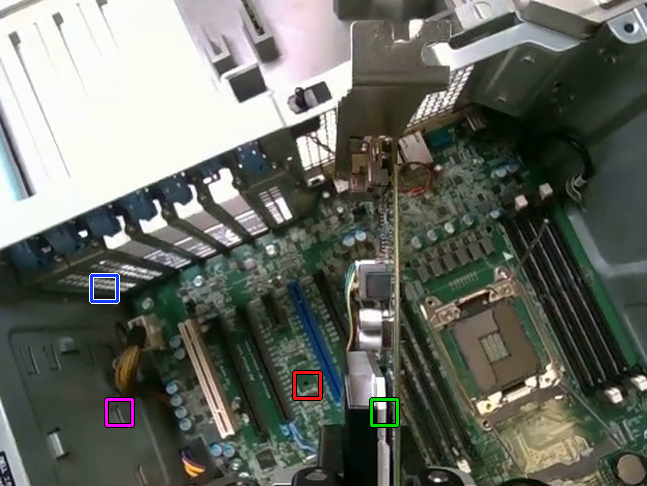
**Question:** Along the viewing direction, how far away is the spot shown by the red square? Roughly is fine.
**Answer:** Maybe 13 inches.

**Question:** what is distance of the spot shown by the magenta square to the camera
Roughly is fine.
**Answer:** 11 inches from the camera.

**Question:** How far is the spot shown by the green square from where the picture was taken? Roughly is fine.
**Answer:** I'd estimate 5 inches.

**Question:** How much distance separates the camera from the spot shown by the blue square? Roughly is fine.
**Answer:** Roughly 12 inches.

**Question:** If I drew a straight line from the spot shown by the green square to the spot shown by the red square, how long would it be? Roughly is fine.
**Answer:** Roughly 9 inches.

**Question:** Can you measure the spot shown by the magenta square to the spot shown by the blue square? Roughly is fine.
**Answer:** Close to 3 inches.

